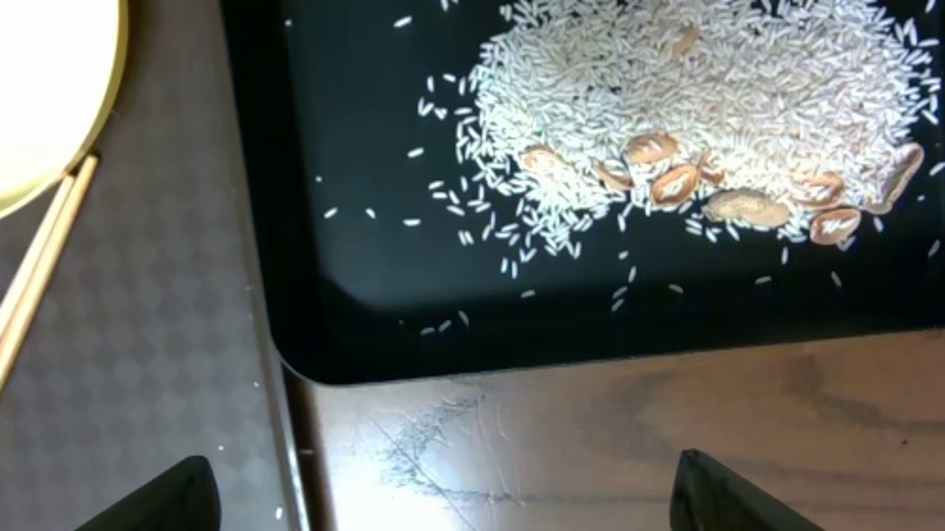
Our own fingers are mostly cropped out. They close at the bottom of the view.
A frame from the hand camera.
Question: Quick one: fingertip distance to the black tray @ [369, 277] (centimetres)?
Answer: 17.1 centimetres from the fingertips.

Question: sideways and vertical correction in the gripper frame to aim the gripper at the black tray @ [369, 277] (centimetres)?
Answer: Move the gripper 2.8 centimetres left and 3.5 centimetres down.

